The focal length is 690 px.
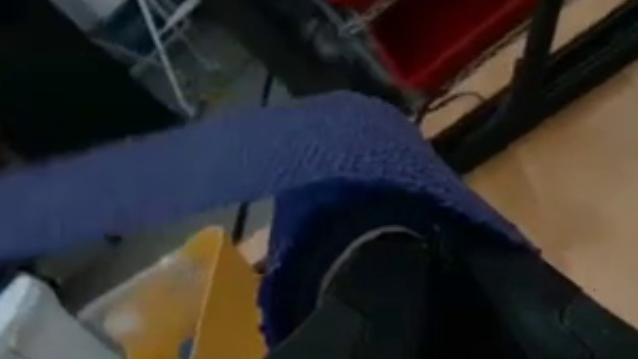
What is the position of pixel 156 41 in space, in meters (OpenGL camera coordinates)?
(-1.149, 0.989, -4.949)

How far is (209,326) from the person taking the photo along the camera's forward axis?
0.61 metres

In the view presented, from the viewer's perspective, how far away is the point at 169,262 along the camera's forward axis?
70.7 centimetres

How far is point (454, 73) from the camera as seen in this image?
201.7 cm

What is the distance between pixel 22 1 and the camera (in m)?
0.37

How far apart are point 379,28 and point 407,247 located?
2.00 m

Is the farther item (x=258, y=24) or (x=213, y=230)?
(x=213, y=230)

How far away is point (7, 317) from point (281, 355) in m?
2.57

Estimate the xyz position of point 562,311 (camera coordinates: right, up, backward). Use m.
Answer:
(0.025, -0.013, -0.069)

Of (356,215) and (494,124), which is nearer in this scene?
(356,215)

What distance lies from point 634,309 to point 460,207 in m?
0.41

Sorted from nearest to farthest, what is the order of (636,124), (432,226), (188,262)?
1. (432,226)
2. (636,124)
3. (188,262)

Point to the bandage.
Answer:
[75, 209]

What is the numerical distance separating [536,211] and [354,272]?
0.54 meters

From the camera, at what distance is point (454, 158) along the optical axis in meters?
0.70

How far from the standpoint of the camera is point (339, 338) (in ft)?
0.21

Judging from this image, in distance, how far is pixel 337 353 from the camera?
0.205 ft

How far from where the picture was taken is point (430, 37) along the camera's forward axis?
2017 millimetres
